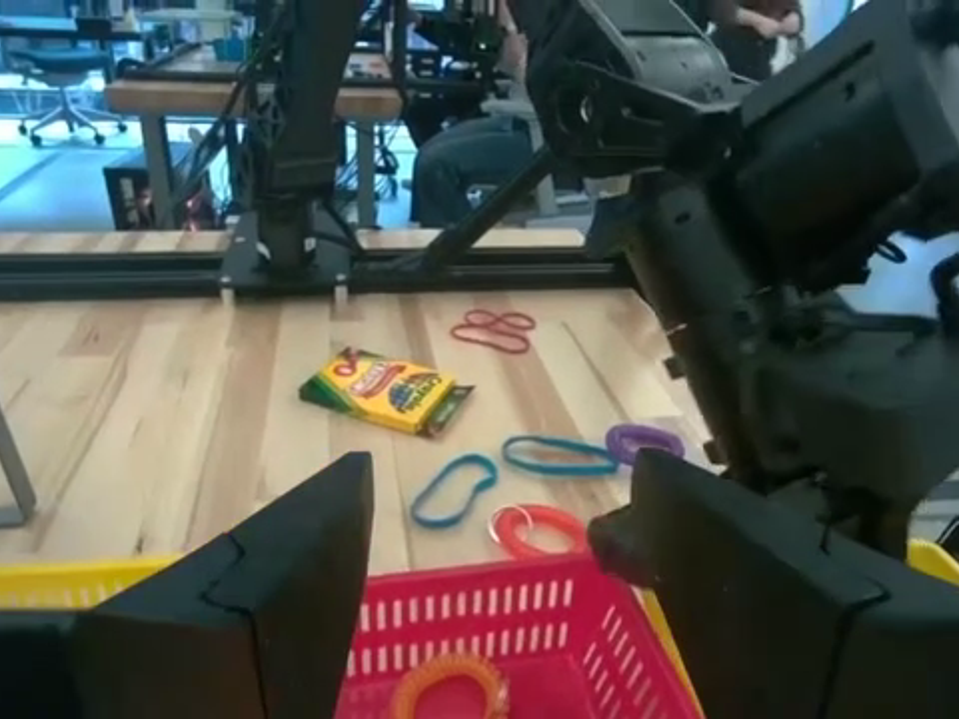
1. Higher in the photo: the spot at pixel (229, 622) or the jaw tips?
the jaw tips
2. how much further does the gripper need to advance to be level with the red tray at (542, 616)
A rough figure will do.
14 centimetres
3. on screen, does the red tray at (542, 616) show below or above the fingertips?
below
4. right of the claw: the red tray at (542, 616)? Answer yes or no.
yes
